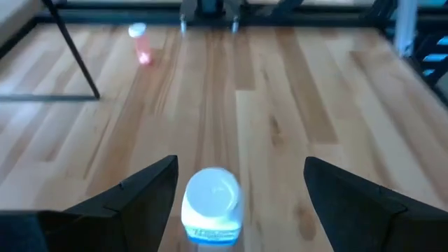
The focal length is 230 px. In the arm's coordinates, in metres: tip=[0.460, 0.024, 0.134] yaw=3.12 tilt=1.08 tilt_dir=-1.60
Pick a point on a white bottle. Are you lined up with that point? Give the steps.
White bottle: pixel (213, 202)
Going straight down, the gripper lands at: (238, 226)
Gap right in the image: about -0.018 m
Gap up in the image: about 0.008 m
Image right, in the arm's axes = (cos(yaw), sin(yaw)) = (cos(3.12), sin(3.12)) = (-1.000, 0.022)
Image up, in the arm's axes = (-sin(yaw), cos(yaw)) = (-0.022, -1.000)
Move = gap right * image right + gap up * image up = -0.018 * (-1.000, 0.022) + 0.008 * (-0.022, -1.000) = (0.018, -0.008) m
New position = tip + move = (0.460, 0.024) + (0.018, -0.008) = (0.478, 0.016) m
Distance to move = sqrt(0.018^2 + (-0.008)^2) = 0.01970 m
Lined up (within 0.02 m)? 0.01970 < 0.02, so yes
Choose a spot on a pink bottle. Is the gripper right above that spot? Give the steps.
Pink bottle: pixel (137, 29)
Going straight down, the gripper lands at: (238, 226)
Gap right in the image: about -0.148 m
Gap up in the image: about 0.292 m
Image right, in the arm's axes = (cos(yaw), sin(yaw)) = (cos(3.12), sin(3.12)) = (-1.000, 0.022)
Image up, in the arm's axes = (-sin(yaw), cos(yaw)) = (-0.022, -1.000)
Move = gap right * image right + gap up * image up = -0.148 * (-1.000, 0.022) + 0.292 * (-0.022, -1.000) = (0.142, -0.295) m
New position = tip + move = (0.460, 0.024) + (0.142, -0.295) = (0.602, -0.271) m
Distance to move = sqrt(0.142^2 + (-0.295)^2) = 0.327 m
Lined up (within 0.02 m)? 0.327 >= 0.02, so no
